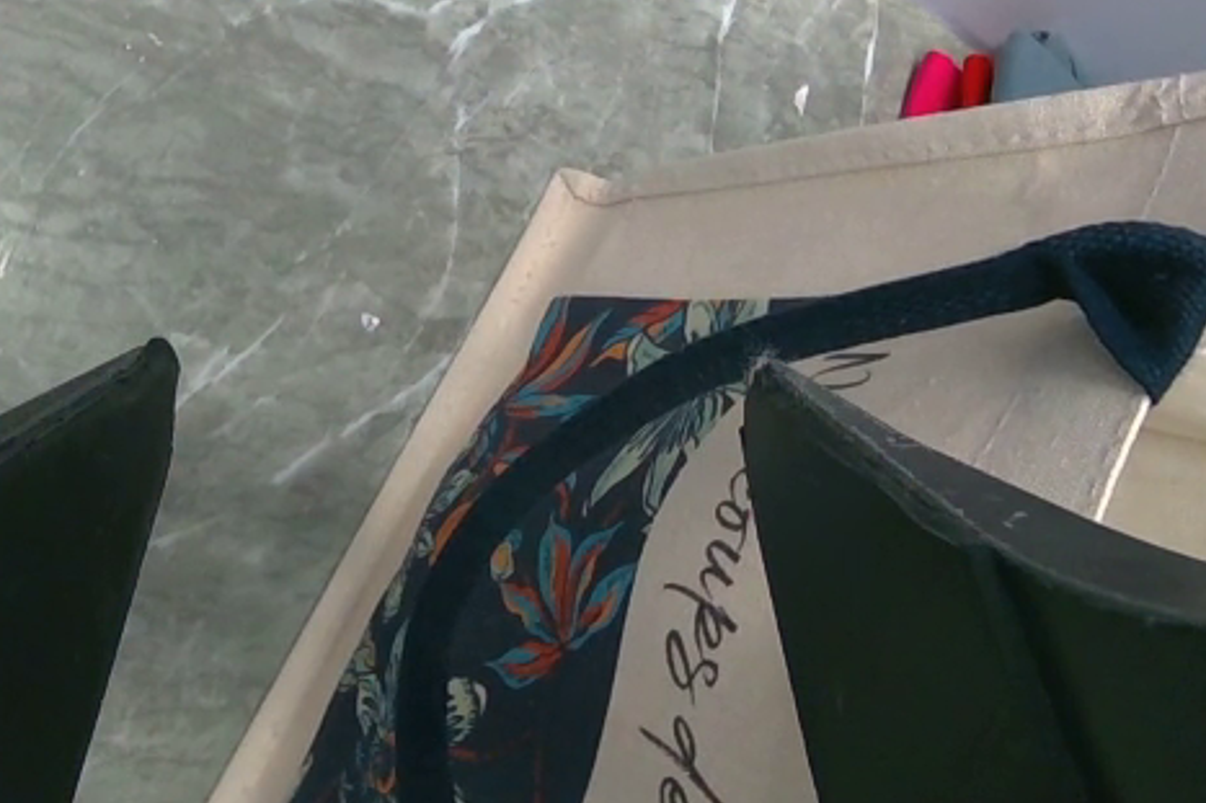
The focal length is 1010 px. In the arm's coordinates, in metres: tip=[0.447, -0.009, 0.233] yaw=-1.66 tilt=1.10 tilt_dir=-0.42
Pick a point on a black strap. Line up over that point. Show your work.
Black strap: at (1145, 282)
Where the gripper would land: (131, 372)
Gap right in the image: about 0.114 m
Gap up in the image: about 0.018 m
Image right, in the arm's axes = (cos(yaw), sin(yaw)) = (cos(-1.66), sin(-1.66)) = (-0.089, -0.996)
Image up, in the arm's axes = (-sin(yaw), cos(yaw)) = (0.996, -0.089)
Move = gap right * image right + gap up * image up = 0.114 * (-0.089, -0.996) + 0.018 * (0.996, -0.089) = (0.008, -0.115) m
New position = tip + move = (0.447, -0.009) + (0.008, -0.115) = (0.455, -0.124) m
Distance to move = sqrt(0.008^2 + (-0.115)^2) = 0.115 m
Lined up to begin with (within 0.02 m)? 0.115 >= 0.02, so no
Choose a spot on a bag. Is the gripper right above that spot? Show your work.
Bag: at (577, 631)
Where the gripper would land: (131, 372)
Gap right in the image: about 0.079 m
Gap up in the image: about -0.061 m
Image right, in the arm's axes = (cos(yaw), sin(yaw)) = (cos(-1.66), sin(-1.66)) = (-0.089, -0.996)
Image up, in the arm's axes = (-sin(yaw), cos(yaw)) = (0.996, -0.089)
Move = gap right * image right + gap up * image up = 0.079 * (-0.089, -0.996) + (-0.061) * (0.996, -0.089) = (-0.068, -0.073) m
New position = tip + move = (0.447, -0.009) + (-0.068, -0.073) = (0.379, -0.082) m
Distance to move = sqrt((-0.068)^2 + (-0.073)^2) = 0.100 m
Lined up (within 0.02 m)? 0.100 >= 0.02, so no
